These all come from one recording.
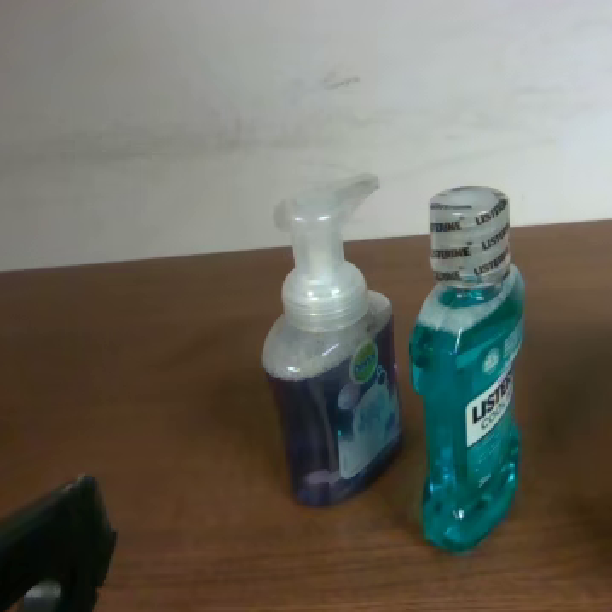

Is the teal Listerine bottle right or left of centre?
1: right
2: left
1
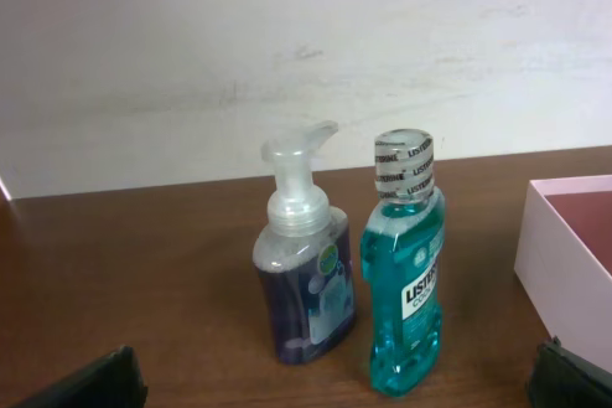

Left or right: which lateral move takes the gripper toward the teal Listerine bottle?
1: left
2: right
2
